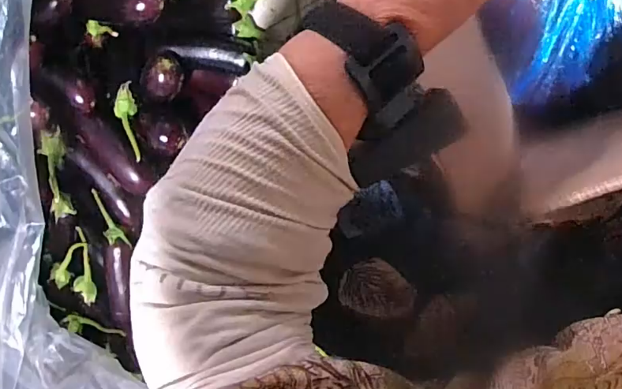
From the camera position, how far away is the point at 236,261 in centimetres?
21.3

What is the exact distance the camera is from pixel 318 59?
217 mm

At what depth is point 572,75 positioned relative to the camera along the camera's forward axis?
352mm

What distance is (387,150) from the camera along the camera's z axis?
0.25 meters

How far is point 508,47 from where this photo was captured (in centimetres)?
34.7

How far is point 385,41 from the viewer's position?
0.691 ft

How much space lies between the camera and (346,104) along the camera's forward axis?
0.720ft

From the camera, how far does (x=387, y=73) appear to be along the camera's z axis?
21.9cm

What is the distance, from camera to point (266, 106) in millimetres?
215
